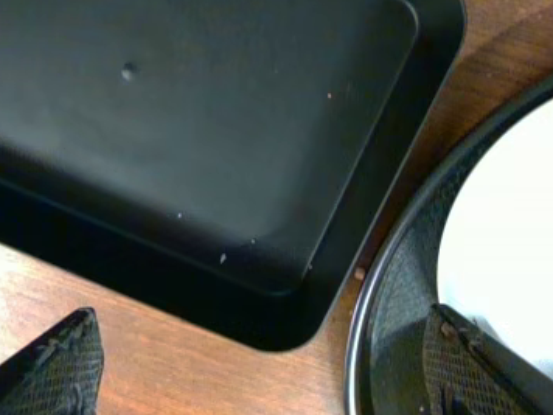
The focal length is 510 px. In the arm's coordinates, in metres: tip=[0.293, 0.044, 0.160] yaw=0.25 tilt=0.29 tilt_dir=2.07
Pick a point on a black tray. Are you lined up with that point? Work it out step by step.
Black tray: pixel (135, 89)
Going straight down, the gripper lands at: (288, 163)
Error right in the picture ~ -0.078 m
Error up in the picture ~ 0.037 m
Picture right, in the arm's axes = (cos(yaw), sin(yaw)) = (cos(0.25), sin(0.25)) = (0.969, 0.247)
Picture up, in the arm's axes = (-sin(yaw), cos(yaw)) = (-0.247, 0.969)
Move = error right * picture right + error up * picture up = -0.078 * (0.969, 0.247) + 0.037 * (-0.247, 0.969) = (-0.085, 0.017) m
New position = tip + move = (0.293, 0.044) + (-0.085, 0.017) = (0.208, 0.061) m
Distance to move = sqrt((-0.085)**2 + 0.017**2) = 0.087 m
Lined up (within 0.02 m)? 0.087 >= 0.02, so no
